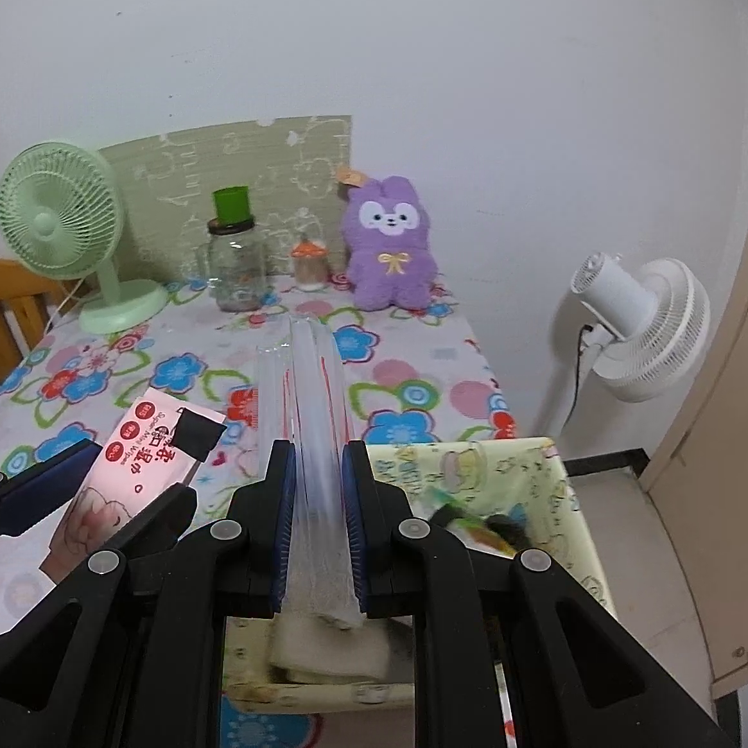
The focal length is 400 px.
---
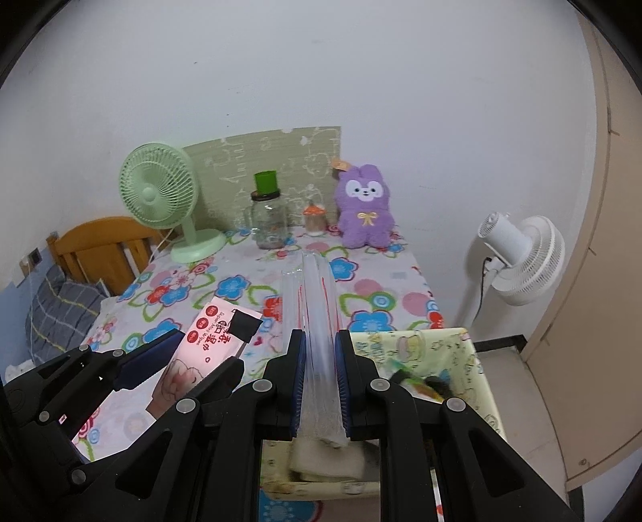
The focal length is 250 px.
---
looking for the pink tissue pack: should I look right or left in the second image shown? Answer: left
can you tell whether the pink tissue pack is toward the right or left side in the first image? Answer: left
